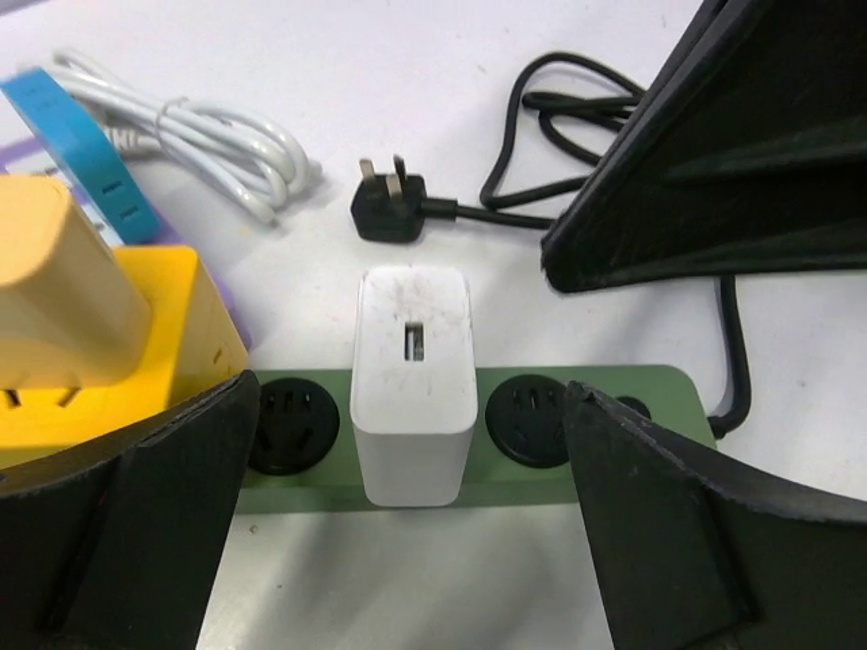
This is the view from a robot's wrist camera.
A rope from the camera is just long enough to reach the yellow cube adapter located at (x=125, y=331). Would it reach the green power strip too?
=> no
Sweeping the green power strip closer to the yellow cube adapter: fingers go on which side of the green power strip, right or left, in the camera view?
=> right
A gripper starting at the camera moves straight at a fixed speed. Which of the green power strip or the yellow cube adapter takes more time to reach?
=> the green power strip
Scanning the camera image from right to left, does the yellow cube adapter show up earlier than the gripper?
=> no
